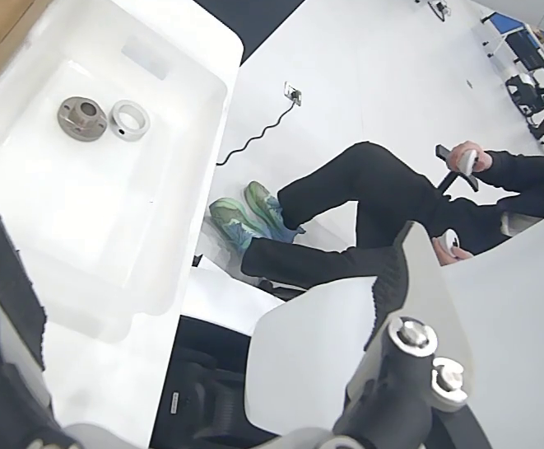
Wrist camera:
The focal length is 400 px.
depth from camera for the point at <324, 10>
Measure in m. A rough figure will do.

3.07 m

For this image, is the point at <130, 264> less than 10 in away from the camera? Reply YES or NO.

NO

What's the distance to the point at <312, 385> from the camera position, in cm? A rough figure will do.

42 cm

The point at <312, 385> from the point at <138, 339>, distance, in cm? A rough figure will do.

18 cm

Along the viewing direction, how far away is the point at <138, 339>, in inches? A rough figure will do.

15 in

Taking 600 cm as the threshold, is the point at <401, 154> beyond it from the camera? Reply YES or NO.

NO

